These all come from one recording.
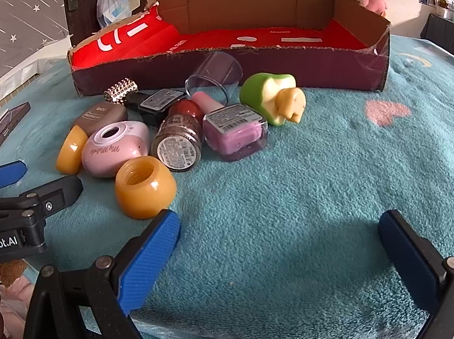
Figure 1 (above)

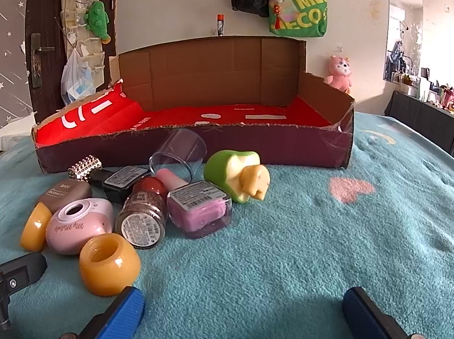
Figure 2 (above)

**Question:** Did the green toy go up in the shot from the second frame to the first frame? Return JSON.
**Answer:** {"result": "yes"}

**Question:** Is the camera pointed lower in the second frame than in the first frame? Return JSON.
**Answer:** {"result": "no"}

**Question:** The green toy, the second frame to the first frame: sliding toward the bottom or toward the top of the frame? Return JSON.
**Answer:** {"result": "toward the top"}

